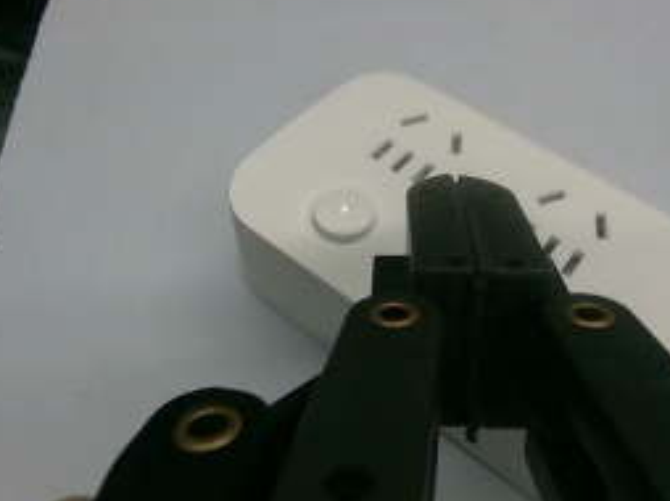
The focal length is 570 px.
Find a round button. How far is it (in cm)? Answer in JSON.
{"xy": [341, 206], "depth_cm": 13.0}
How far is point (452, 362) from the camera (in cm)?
8.5
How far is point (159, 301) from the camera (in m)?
0.149
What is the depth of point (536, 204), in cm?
13.6
